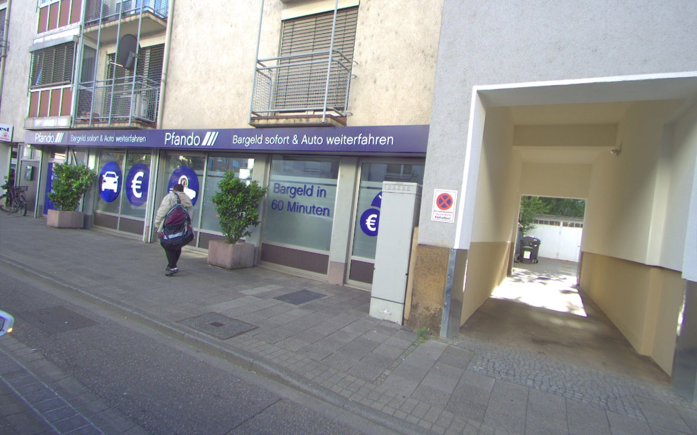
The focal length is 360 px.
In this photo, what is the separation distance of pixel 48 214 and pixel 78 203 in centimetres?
82

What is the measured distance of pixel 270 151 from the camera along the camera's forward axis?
7.45 m

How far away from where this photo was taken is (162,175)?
9.69m

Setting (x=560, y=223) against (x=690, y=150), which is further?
(x=560, y=223)

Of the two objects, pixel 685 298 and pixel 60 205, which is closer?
pixel 685 298

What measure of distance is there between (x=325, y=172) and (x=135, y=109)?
5252 millimetres

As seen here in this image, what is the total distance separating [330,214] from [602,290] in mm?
6675

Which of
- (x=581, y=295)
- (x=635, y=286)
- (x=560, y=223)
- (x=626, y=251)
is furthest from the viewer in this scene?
(x=560, y=223)

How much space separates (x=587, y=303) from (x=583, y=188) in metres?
5.49

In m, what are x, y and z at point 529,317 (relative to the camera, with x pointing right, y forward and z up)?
(3.24, 6.46, -1.56)

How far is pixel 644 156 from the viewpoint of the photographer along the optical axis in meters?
5.75

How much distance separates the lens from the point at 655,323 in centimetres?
488

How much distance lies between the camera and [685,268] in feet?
12.5

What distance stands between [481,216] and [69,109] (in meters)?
12.3

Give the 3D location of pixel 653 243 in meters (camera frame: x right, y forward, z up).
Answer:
(4.13, 4.88, -0.21)

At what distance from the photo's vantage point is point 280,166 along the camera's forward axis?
830 cm

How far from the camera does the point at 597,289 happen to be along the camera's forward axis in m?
9.21

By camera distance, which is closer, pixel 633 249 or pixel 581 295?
pixel 633 249

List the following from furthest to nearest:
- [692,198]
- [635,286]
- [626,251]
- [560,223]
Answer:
[560,223] > [626,251] > [635,286] > [692,198]

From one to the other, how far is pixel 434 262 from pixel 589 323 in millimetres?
3985

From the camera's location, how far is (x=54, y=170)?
10.6 m

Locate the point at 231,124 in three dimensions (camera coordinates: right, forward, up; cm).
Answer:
(-280, 846, 233)

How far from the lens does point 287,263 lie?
7603 mm
